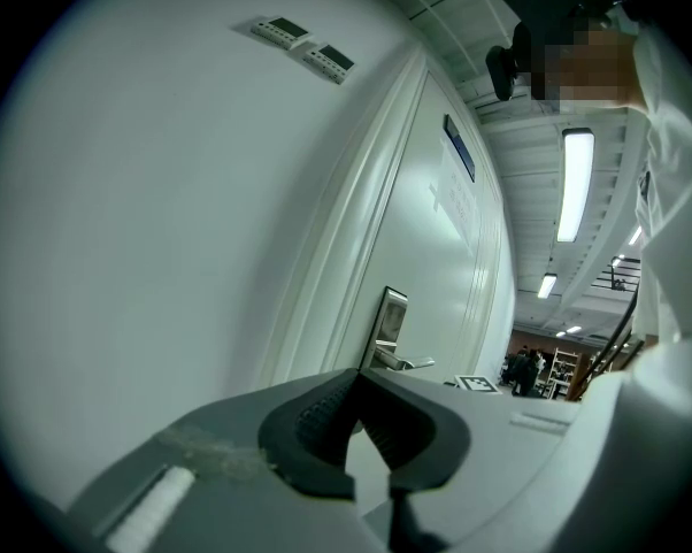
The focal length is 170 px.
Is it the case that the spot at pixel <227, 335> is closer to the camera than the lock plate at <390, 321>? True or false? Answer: True.
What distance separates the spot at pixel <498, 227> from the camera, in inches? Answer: 33.4 inches.
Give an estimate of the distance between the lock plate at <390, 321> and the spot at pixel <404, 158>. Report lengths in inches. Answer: 13.4 inches.
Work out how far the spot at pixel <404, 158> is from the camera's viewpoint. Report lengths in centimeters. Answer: 31.6 centimeters.
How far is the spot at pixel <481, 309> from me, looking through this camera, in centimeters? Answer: 72.7 centimeters.
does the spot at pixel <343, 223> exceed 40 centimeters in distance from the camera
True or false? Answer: False.
